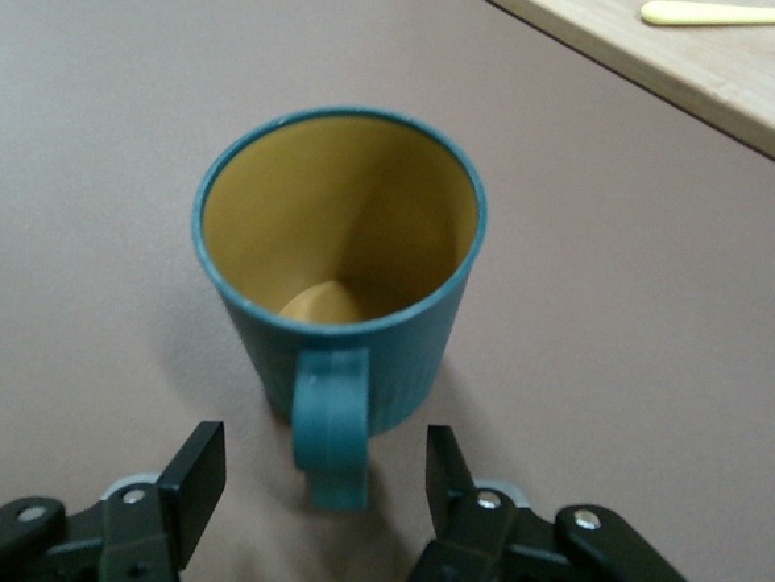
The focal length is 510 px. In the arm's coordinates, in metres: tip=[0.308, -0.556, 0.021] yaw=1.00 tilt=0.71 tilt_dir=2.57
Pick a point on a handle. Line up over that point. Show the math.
Handle: pixel (330, 430)
Spot straight below the gripper: (325, 464)
Gap right in the image ≈ 0.005 m
Gap up in the image ≈ -0.008 m, ignoring height (the point only appears above the landing spot because of the viewpoint)
Image right, in the arm's axes = (cos(yaw), sin(yaw)) = (cos(1.00), sin(1.00)) = (0.540, 0.841)
Image up, in the arm's axes = (-sin(yaw), cos(yaw)) = (-0.841, 0.540)
Move = gap right · image right + gap up · image up = 0.005 · (0.540, 0.841) + (-0.008) · (-0.841, 0.540) = (0.009, 0.000) m
Goal = tip + move = (0.308, -0.556) + (0.009, 0.000) = (0.317, -0.556) m
Length of the move = √(0.009² + 0.000²) = 0.009 m
Lined up before the move (within 0.02 m)? 0.009 < 0.02, so yes
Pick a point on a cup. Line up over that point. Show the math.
Cup: pixel (342, 252)
Spot straight below the gripper: (325, 464)
Gap right in the image ≈ 0.005 m
Gap up in the image ≈ 0.091 m
Image right, in the arm's axes = (cos(yaw), sin(yaw)) = (cos(1.00), sin(1.00)) = (0.540, 0.841)
Image up, in the arm's axes = (-sin(yaw), cos(yaw)) = (-0.841, 0.540)
Move = gap right · image right + gap up · image up = 0.005 · (0.540, 0.841) + 0.091 · (-0.841, 0.540) = (-0.074, 0.053) m
Goal = tip + move = (0.308, -0.556) + (-0.074, 0.053) = (0.234, -0.503) m
Length of the move = √((-0.074)² + 0.053²) = 0.091 m
Lined up before the move (within 0.02 m)? 0.091 ≥ 0.02, so no
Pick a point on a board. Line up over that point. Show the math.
Board: pixel (683, 61)
Spot straight below the gripper: (325, 464)
Gap right in the image ≈ 0.216 m
Gap up in the image ≈ 0.245 m
Image right, in the arm's axes = (cos(yaw), sin(yaw)) = (cos(1.00), sin(1.00)) = (0.540, 0.841)
Image up, in the arm's axes = (-sin(yaw), cos(yaw)) = (-0.841, 0.540)
Move = gap right · image right + gap up · image up = 0.216 · (0.540, 0.841) + 0.245 · (-0.841, 0.540) = (-0.089, 0.314) m
Goal = tip + move = (0.308, -0.556) + (-0.089, 0.314) = (0.219, -0.242) m
Length of the move = √((-0.089)² + 0.314²) = 0.326 m
Lined up before the move (within 0.02 m)? 0.326 ≥ 0.02, so no
